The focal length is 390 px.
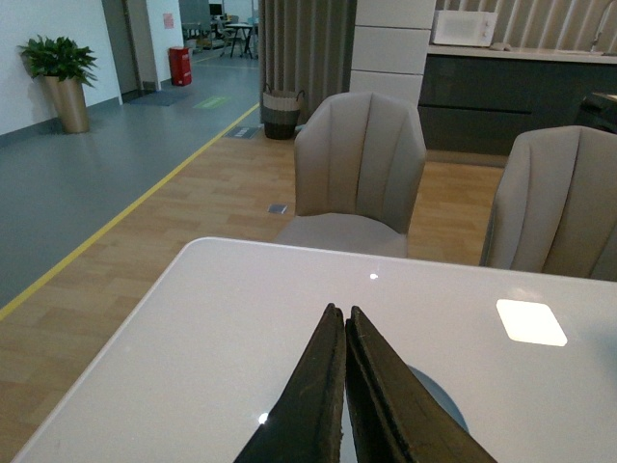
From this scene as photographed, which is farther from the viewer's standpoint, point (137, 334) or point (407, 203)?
point (407, 203)

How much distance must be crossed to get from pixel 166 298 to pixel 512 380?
1.765 feet

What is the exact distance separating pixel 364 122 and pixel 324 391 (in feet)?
4.034

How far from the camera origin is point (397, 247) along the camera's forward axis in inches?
50.95

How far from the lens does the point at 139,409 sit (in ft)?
1.525

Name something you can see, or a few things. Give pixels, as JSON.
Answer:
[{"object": "plate", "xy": [438, 397]}]

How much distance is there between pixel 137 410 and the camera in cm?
46.3

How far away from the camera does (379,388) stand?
7.1 cm

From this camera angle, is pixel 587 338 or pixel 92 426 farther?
pixel 587 338

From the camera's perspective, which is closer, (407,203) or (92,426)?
(92,426)

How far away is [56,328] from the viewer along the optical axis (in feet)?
5.113

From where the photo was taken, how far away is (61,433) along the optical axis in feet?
1.424

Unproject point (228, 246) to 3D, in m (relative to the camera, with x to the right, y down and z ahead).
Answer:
(-0.164, 0.019, 0.791)

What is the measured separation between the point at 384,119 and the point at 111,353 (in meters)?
0.983

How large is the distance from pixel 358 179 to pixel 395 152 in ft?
0.520

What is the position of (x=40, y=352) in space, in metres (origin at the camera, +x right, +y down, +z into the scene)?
(-1.021, 0.440, 1.452)

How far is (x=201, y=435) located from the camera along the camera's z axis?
1.441ft

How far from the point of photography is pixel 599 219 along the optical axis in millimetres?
1092
